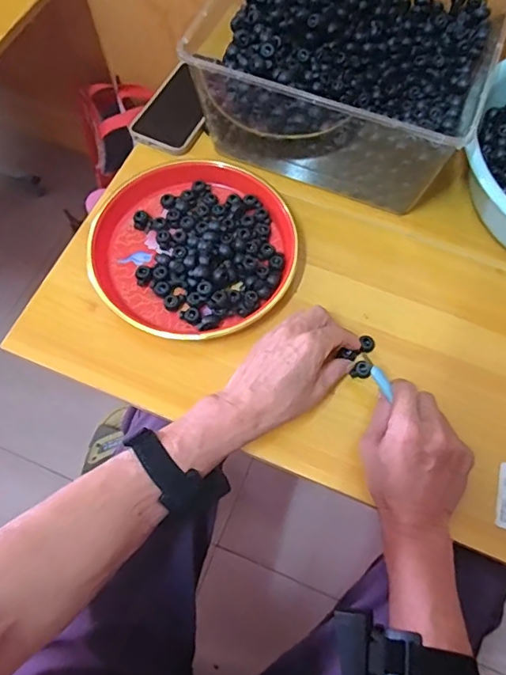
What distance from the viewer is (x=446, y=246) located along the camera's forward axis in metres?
0.565

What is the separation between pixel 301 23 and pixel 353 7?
0.233 ft

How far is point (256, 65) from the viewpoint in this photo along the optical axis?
1.700 ft

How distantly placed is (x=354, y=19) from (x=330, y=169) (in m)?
0.191

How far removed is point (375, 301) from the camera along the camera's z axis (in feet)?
1.807

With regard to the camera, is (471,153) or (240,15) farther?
(240,15)

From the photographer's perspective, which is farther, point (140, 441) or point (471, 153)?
point (471, 153)

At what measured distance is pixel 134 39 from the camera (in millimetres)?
852

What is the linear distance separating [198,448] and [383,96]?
18.25 inches

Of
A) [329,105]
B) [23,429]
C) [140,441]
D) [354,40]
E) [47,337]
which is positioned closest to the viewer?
[140,441]

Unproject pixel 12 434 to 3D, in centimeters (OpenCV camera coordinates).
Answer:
(-47.2, 18.8, 100.3)

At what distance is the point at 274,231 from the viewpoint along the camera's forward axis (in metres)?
0.563

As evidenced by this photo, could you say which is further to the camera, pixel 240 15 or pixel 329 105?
pixel 240 15

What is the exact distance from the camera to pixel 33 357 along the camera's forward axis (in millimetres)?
518

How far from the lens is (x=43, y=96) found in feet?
3.153

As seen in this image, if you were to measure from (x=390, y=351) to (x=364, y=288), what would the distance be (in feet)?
0.252

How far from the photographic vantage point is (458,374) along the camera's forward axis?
0.529 metres

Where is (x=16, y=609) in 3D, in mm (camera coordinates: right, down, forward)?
(-149, 172, 327)

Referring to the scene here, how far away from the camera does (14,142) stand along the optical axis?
38.46 inches

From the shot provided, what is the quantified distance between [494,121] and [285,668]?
23.96 inches

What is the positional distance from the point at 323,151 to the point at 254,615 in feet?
2.404

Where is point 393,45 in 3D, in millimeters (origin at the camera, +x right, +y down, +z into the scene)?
(167, -346, 583)

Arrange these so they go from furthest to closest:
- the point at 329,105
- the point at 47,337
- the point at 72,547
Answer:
the point at 47,337 → the point at 329,105 → the point at 72,547
